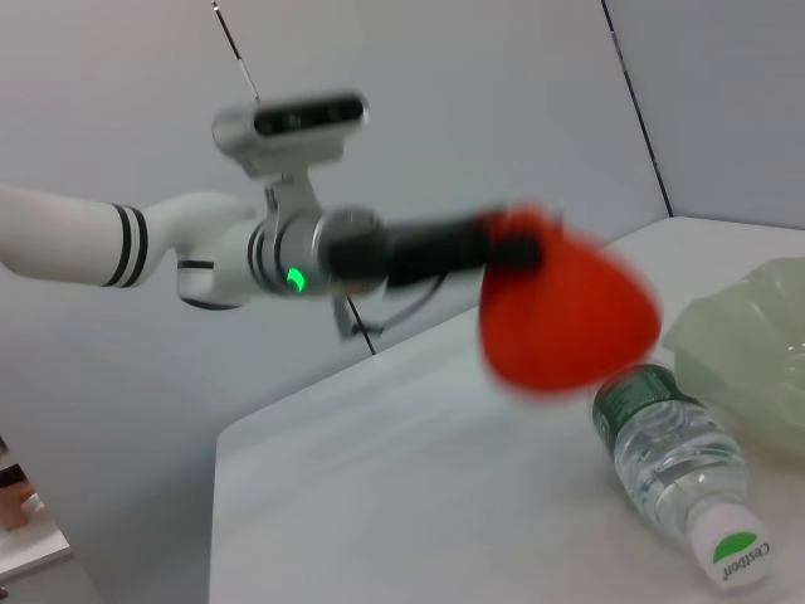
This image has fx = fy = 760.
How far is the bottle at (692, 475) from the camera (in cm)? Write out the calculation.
Physical size ≈ 5.8 cm
Endpoints: (637, 509), (738, 448)
Size in pixels = √((738 - 637)² + (509 - 448)²) = 118 px
Depth = focal length × physical size / size in pixels = 760 × 5.8 / 118 = 37.4 cm
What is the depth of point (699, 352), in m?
0.49
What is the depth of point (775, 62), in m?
0.65
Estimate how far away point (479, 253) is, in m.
0.40
